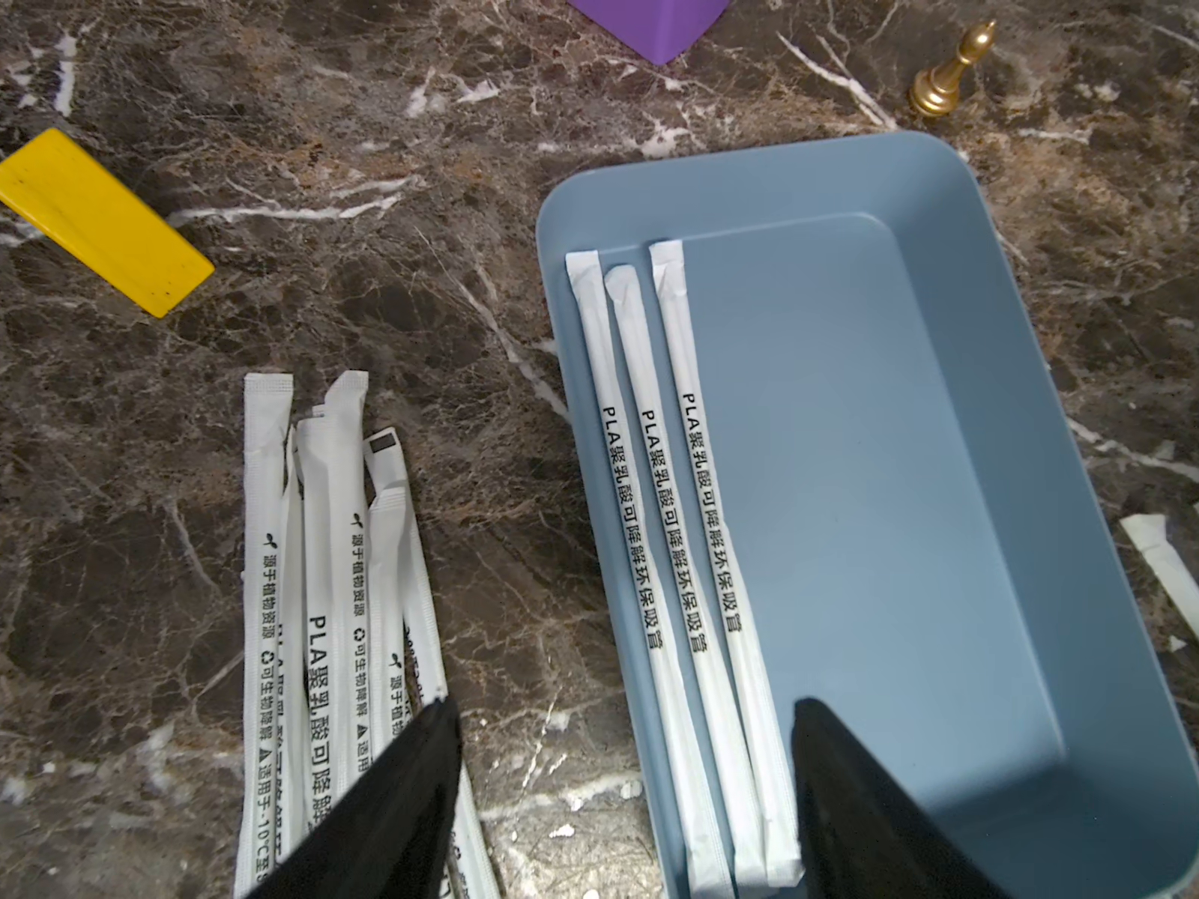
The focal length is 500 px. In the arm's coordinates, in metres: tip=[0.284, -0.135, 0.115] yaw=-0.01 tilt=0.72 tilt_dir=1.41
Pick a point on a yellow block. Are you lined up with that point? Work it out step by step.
Yellow block: pixel (54, 185)
Where the gripper would land, going straight down: (580, 644)
Error right in the picture ≈ -0.186 m
Error up in the picture ≈ 0.148 m
Picture right, in the arm's axes = (cos(yaw), sin(yaw)) = (cos(-0.01), sin(-0.01)) = (1.000, -0.010)
Picture up, in the arm's axes = (-sin(yaw), cos(yaw)) = (0.010, 1.000)
Move = error right × picture right + error up × picture up = -0.186 × (1.000, -0.010) + 0.148 × (0.010, 1.000) = (-0.185, 0.150) m
Goal = tip + move = (0.284, -0.135) + (-0.185, 0.150) = (0.099, 0.015) m
Distance to move = √((-0.185)² + 0.150²) = 0.238 m
Lined up (within 0.02 m)? 0.238 ≥ 0.02, so no
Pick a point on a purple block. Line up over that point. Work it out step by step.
Purple block: pixel (663, 39)
Where the gripper would land, going straight down: (580, 644)
Error right in the picture ≈ 0.036 m
Error up in the picture ≈ 0.257 m
Picture right, in the arm's axes = (cos(yaw), sin(yaw)) = (cos(-0.01), sin(-0.01)) = (1.000, -0.010)
Picture up, in the arm's axes = (-sin(yaw), cos(yaw)) = (0.010, 1.000)
Move = error right × picture right + error up × picture up = 0.036 × (1.000, -0.010) + 0.257 × (0.010, 1.000) = (0.039, 0.257) m
Goal = tip + move = (0.284, -0.135) + (0.039, 0.257) = (0.323, 0.122) m
Distance to move = √(0.039² + 0.257²) = 0.260 m
Lined up before moving (within 0.02 m)? 0.260 ≥ 0.02, so no
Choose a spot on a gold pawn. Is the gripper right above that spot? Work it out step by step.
Gold pawn: pixel (938, 82)
Where the gripper would land, going straight down: (580, 644)
Error right in the picture ≈ 0.180 m
Error up in the picture ≈ 0.250 m
Picture right, in the arm's axes = (cos(yaw), sin(yaw)) = (cos(-0.01), sin(-0.01)) = (1.000, -0.010)
Picture up, in the arm's axes = (-sin(yaw), cos(yaw)) = (0.010, 1.000)
Move = error right × picture right + error up × picture up = 0.180 × (1.000, -0.010) + 0.250 × (0.010, 1.000) = (0.182, 0.248) m
Goal = tip + move = (0.284, -0.135) + (0.182, 0.248) = (0.466, 0.113) m
Distance to move = √(0.182² + 0.248²) = 0.308 m
Lined up (within 0.02 m)? 0.308 ≥ 0.02, so no
